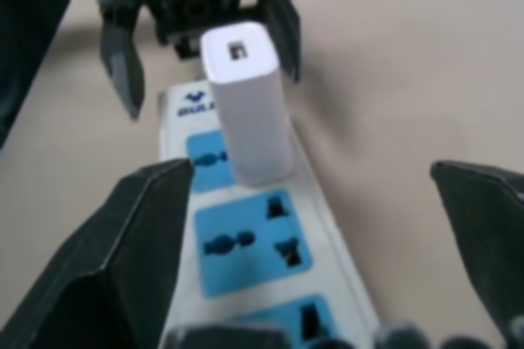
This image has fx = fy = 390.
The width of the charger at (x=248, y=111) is 2.3 cm.
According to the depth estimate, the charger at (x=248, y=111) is 13.2 cm from the camera.
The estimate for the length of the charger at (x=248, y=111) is 6.1 cm.
